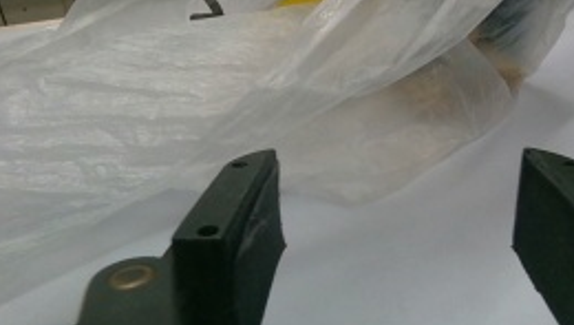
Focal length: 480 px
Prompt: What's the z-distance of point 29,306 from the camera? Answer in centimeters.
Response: The depth is 19.4cm.

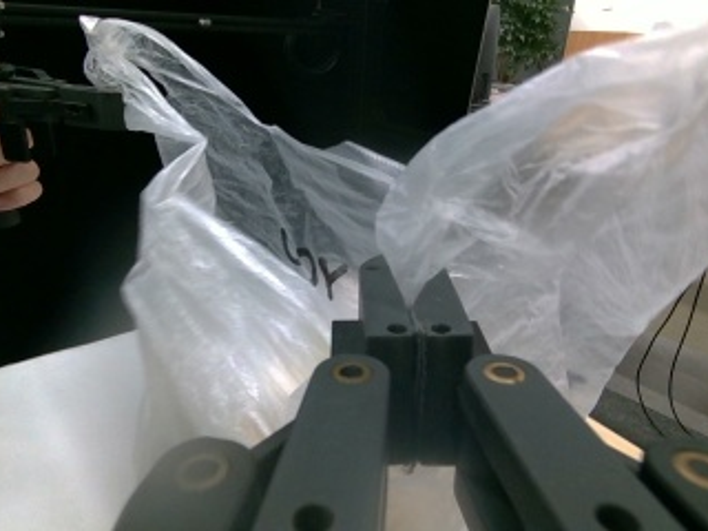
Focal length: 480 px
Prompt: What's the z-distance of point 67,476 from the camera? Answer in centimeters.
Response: The depth is 39.3cm.

